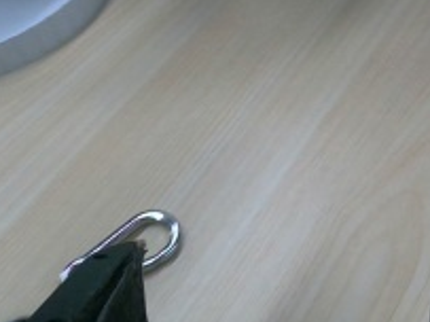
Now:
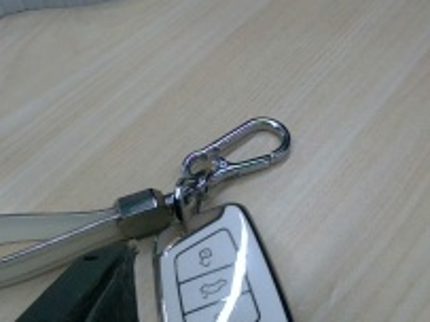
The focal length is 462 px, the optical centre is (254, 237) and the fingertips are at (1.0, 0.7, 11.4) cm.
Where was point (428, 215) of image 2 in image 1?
[327, 310]
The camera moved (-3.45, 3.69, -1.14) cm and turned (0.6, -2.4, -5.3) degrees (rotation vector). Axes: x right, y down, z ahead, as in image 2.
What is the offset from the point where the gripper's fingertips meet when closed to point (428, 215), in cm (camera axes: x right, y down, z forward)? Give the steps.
In image 1: (327, 310)
Lens distortion: small
Without the rotation = (327, 310) rotated by (-0.6, 2.4, 5.3) degrees = (340, 323)
Disparity in y = 323 - 215 = 108 px
Pixels from centre = 323 - 237 = 86 px
Depth = (focal length · move down - pixels from centre · move ahead) / disparity = (462 · 3.69 - 86 · (-1.14)) / 108 = (1704.78 - (-98.04)) / 108 = 1802.82 / 108 = 16.7 cm
Right of the camera = (x - centre x) · depth / focal length = (428 - 254) · 16.7 / 462 = 6.3 cm
Down from the camera = (y - centre y) · depth / focal length = (215 - 237) · 16.7 / 462 = -0.8 cm
Offset = (right, down, depth) - fingertips = (6.3, -0.8, 16.7) - (1.0, 0.7, 11.4) = (5.3, -1.5, 5.3) cm
Between the fingers? no
